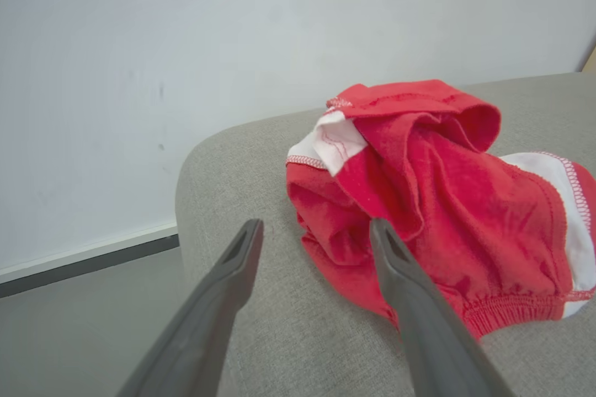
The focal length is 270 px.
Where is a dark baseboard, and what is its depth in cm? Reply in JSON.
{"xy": [96, 263], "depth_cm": 53.5}
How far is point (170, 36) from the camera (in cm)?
36.7
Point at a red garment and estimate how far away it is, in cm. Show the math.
Position in the image: (513, 205)
Edges: (314, 129), (577, 310)
Size in pixels = √((577 − 314)² + (310 − 129)²) = 319 px
Actual size ≈ 18.1 cm
Depth = focal length × actual size ÷ size in pixels = 270 × 18.1 ÷ 319 = 15.3 cm
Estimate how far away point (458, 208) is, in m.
0.146
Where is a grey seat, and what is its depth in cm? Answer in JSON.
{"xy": [314, 348], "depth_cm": 15.3}
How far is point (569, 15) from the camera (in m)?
0.595
